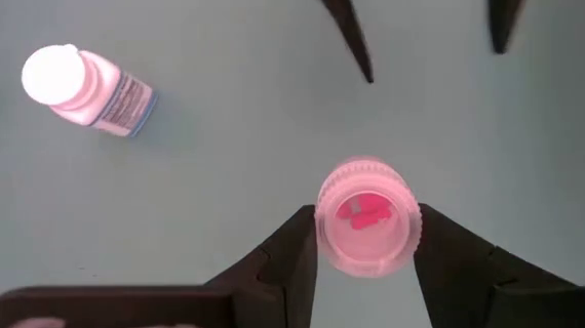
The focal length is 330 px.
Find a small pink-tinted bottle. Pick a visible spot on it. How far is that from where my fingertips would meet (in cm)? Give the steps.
Where the fingertips would meet: at (361, 218), depth ≈ 10.9 cm
Small pink-tinted bottle: at (96, 96), depth ≈ 22.7 cm
Ahead = object depth - fingertip depth = 22.7 - 10.9 = 11.8 cm
Right of the fingertips ≈ -17.0 cm
Down from the fingertips ≈ -6.3 cm
Total distance = √(ahead² + right² + down²) = √(11.8² + (-17.0)² + (-6.3)²) = 21.6 cm
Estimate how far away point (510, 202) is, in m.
0.29
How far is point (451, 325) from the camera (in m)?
0.08
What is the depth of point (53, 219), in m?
0.28
